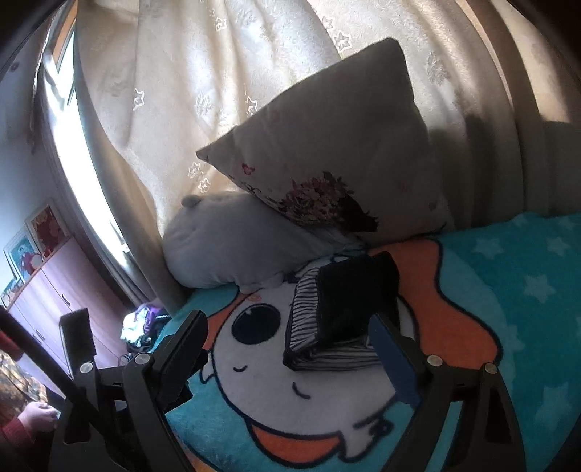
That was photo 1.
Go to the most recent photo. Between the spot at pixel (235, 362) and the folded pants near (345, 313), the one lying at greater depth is the spot at pixel (235, 362).
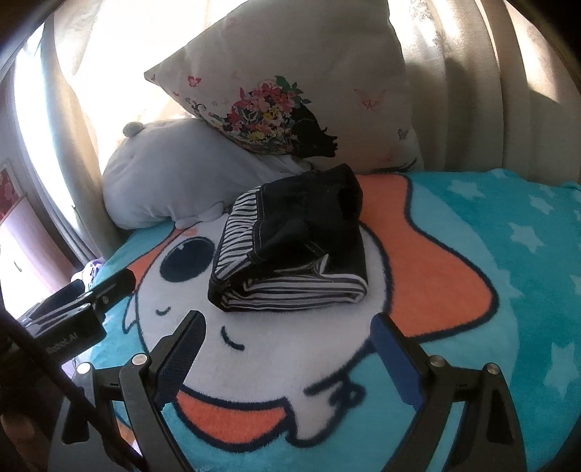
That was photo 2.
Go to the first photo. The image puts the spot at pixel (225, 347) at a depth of 13.7 inches.
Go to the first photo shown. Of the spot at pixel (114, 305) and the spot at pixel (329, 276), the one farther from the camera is the spot at pixel (114, 305).
